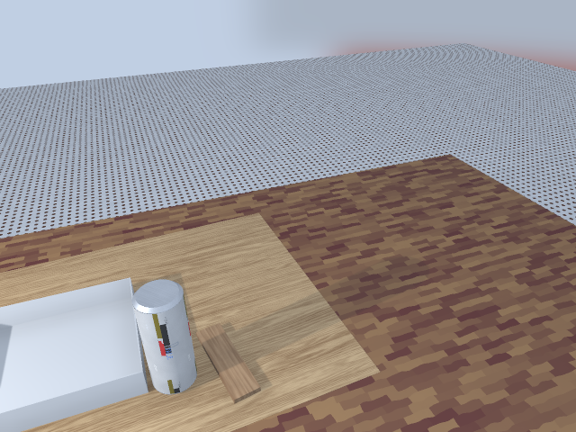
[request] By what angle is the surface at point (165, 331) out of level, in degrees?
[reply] 90
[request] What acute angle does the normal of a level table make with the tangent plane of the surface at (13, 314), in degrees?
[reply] 0
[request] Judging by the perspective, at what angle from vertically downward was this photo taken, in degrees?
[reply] 59
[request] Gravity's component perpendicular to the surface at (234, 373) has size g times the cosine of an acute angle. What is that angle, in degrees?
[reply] 0
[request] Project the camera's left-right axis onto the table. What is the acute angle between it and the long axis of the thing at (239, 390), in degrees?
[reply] 59
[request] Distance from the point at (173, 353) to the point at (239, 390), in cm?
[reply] 9.2
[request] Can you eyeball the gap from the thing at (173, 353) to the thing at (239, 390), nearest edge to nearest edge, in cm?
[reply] 2.0
